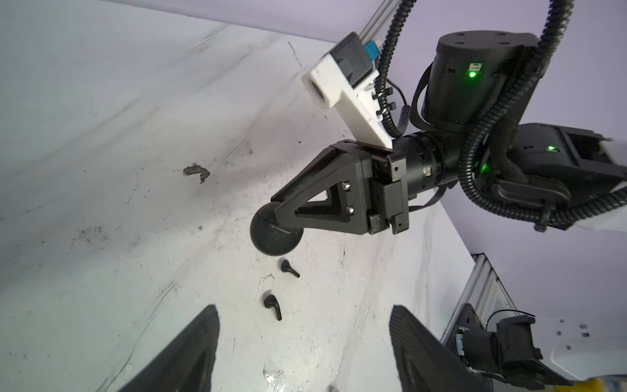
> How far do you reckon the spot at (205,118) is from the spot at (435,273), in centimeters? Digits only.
55.1
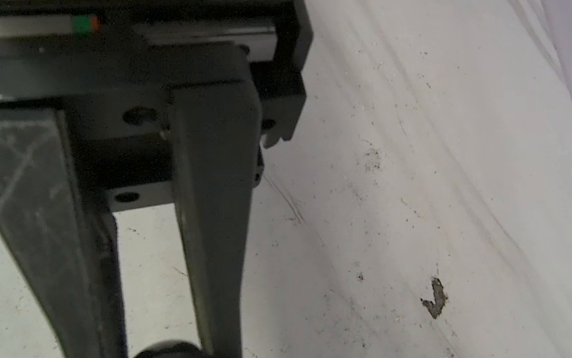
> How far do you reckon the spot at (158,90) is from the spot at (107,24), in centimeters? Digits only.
2.0
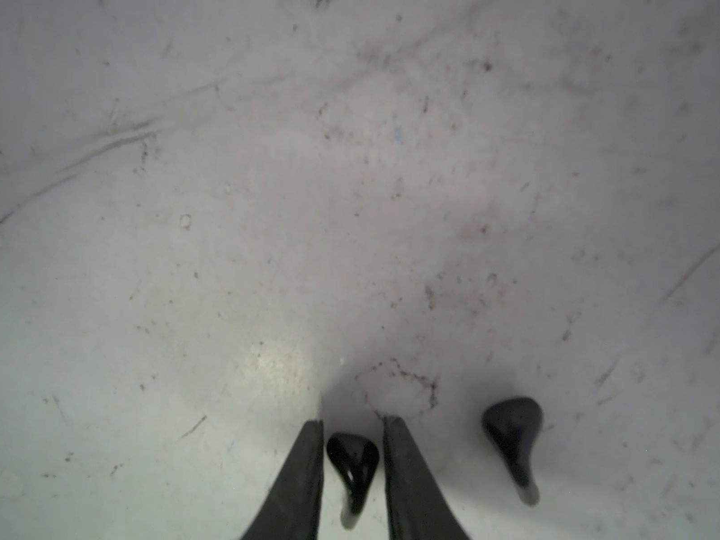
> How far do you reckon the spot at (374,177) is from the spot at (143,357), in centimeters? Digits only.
9.7
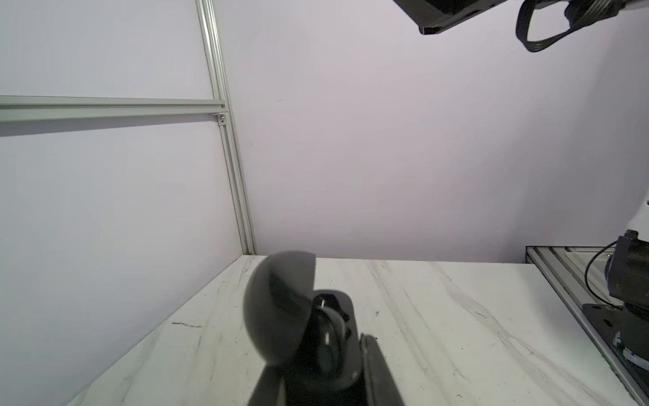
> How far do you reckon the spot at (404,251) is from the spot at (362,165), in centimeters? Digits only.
24.1
